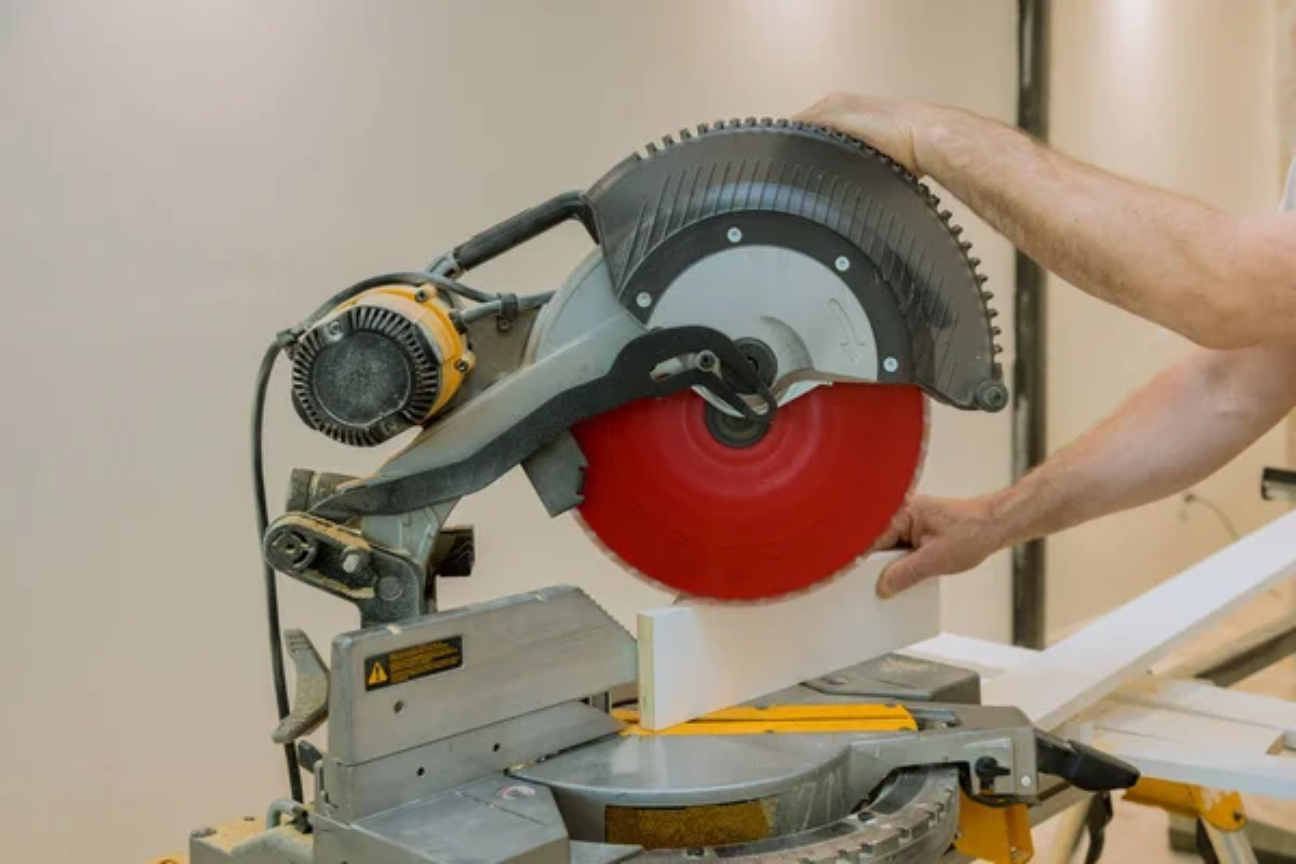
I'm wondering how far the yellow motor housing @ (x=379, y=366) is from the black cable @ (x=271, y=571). roughly 0.2 m
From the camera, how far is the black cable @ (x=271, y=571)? Approximately 1.4 m.
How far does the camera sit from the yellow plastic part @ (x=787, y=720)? Somewhere near 1.4 m.
